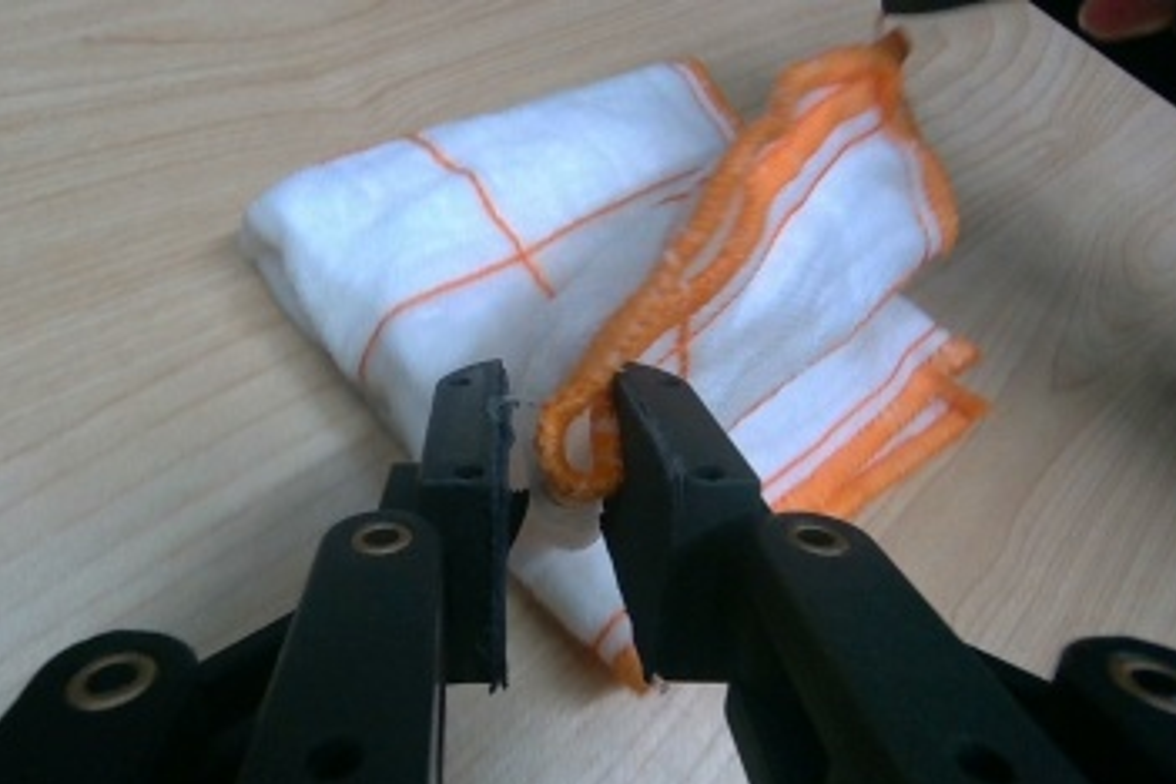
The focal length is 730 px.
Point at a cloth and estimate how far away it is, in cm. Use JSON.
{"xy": [591, 229], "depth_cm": 16.5}
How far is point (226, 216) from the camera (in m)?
0.166
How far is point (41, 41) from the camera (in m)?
0.179
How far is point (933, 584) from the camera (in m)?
0.162
